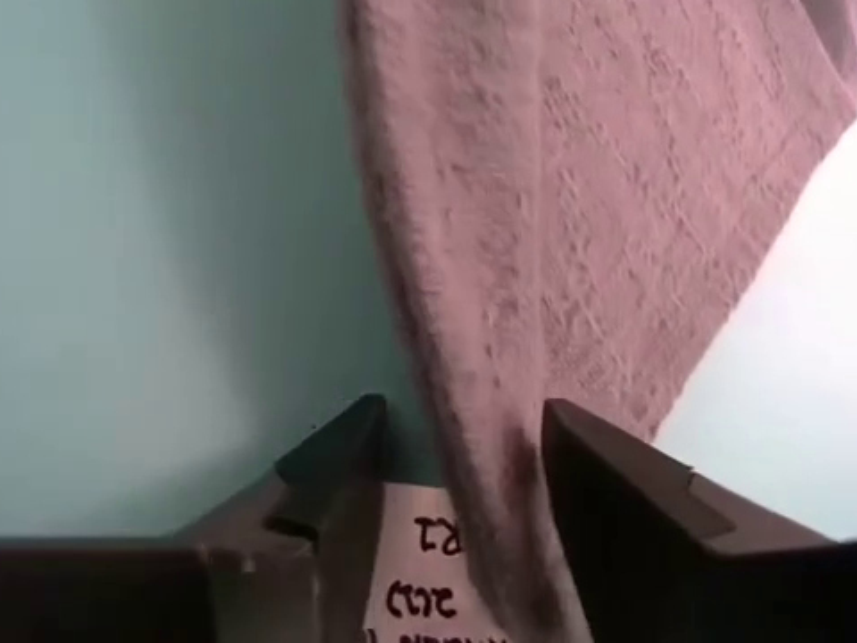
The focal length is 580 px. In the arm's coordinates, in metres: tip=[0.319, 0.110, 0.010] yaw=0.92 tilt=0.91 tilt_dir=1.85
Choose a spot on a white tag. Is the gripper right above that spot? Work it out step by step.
White tag: at (429, 554)
Where the gripper would land: (465, 422)
Gap right in the image ≈ -0.007 m
Gap up in the image ≈ -0.023 m
Image right, in the arm's axes = (cos(yaw), sin(yaw)) = (cos(0.92), sin(0.92)) = (0.606, 0.796)
Image up, in the arm's axes = (-sin(yaw), cos(yaw)) = (-0.796, 0.606)
Move = gap right × image right + gap up × image up = -0.007 × (0.606, 0.796) + (-0.023) × (-0.796, 0.606) = (0.014, -0.020) m
Goal = tip + move = (0.319, 0.110) + (0.014, -0.020) = (0.333, 0.090) m
Length of the move = √(0.014² + (-0.020)²) = 0.024 m
Lined up (within 0.02 m)? 0.024 ≥ 0.02, so no
